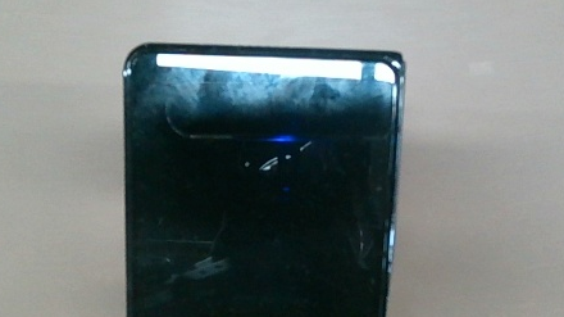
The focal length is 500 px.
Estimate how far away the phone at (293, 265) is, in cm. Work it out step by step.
True span ≈ 6.8 cm
Opposite edges: (127, 265), (390, 265)
Apparent span = 390 − 127 = 263 px
Distance = focal length × true span / apparent span = 500 × 6.8 / 263 = 12.9 cm
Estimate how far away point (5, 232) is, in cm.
23.6
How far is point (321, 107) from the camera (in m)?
0.122
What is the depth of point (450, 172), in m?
0.229
